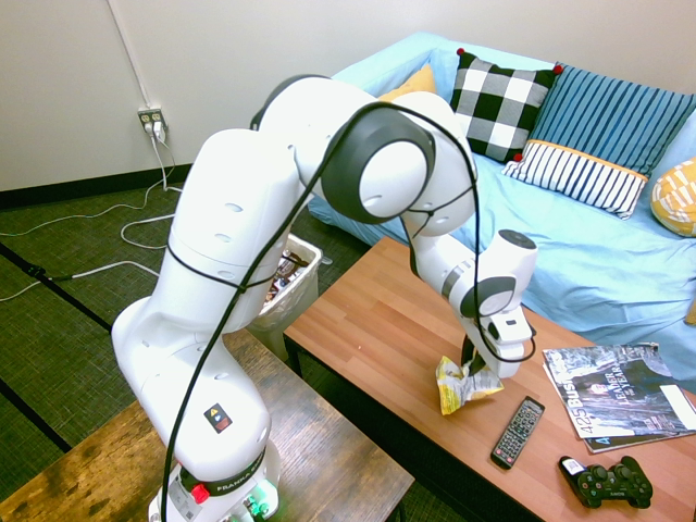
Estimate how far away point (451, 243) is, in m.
0.74
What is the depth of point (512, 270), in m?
0.70
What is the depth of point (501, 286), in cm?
67.4
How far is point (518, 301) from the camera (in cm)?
76.0
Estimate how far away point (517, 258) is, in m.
0.70
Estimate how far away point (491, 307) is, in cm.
68.9
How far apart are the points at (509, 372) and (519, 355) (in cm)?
3.9
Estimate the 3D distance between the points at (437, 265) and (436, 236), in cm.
5.0
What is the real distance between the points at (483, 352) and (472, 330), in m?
0.05
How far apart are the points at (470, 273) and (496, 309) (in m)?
0.08
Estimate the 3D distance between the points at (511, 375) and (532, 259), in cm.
22.3
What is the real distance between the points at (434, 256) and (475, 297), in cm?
10.6
